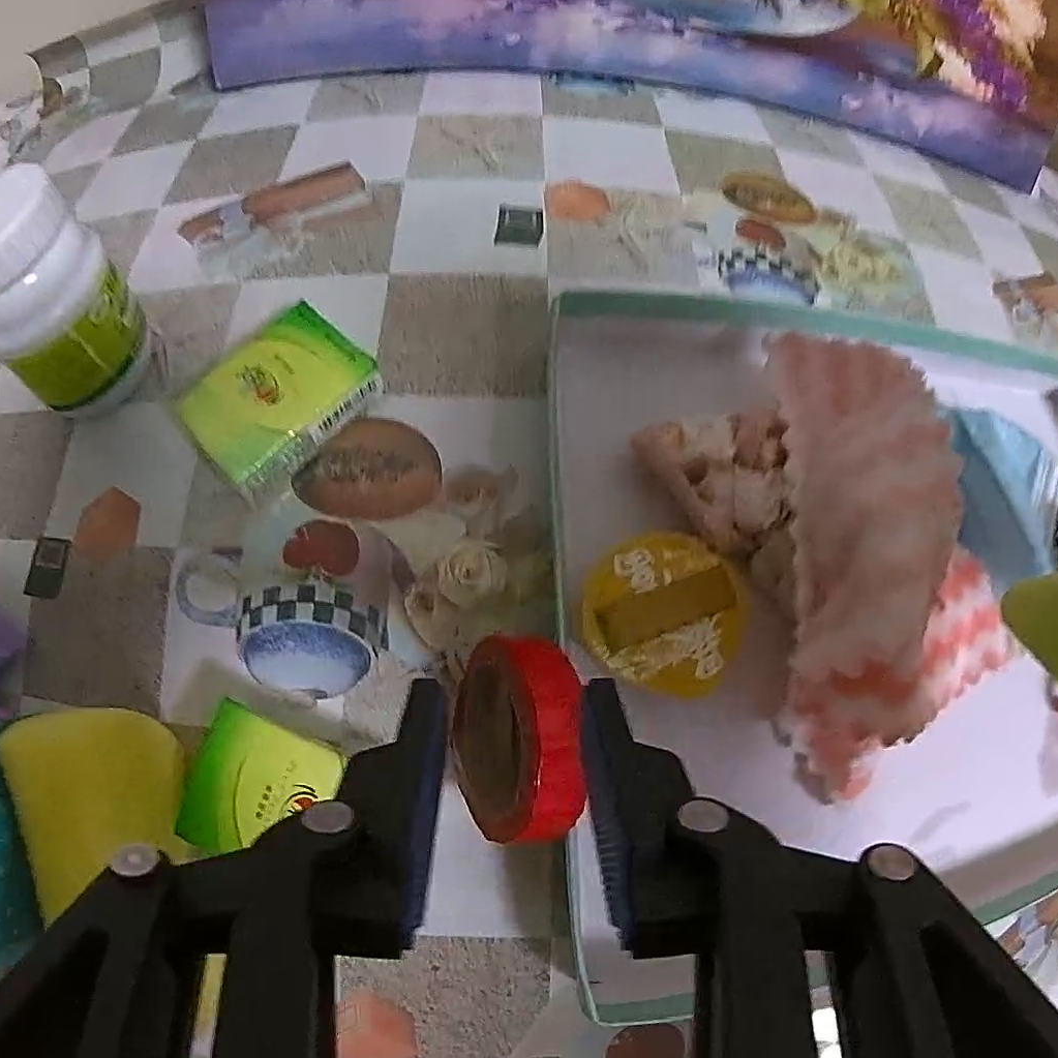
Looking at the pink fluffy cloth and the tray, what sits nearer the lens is the pink fluffy cloth.
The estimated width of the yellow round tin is 2 inches.
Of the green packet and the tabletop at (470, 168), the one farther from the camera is the tabletop.
